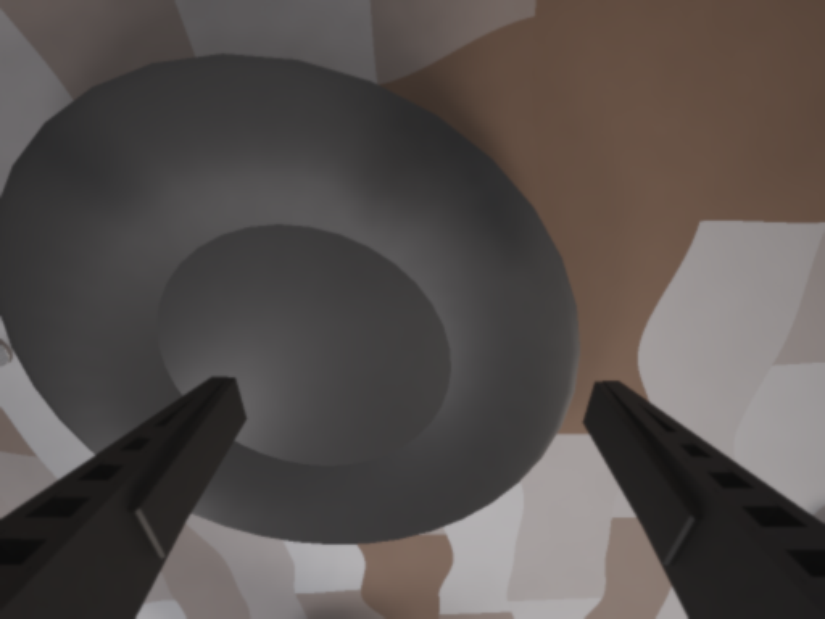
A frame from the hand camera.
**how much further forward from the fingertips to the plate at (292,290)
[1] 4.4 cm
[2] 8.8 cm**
1

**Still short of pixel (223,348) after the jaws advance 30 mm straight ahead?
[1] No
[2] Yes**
2

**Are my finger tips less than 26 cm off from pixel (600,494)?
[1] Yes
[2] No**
1

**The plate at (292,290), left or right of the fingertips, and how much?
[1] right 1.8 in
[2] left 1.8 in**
2

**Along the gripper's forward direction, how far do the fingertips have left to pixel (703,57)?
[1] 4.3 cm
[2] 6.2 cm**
1

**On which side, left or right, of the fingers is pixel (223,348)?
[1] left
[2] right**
1

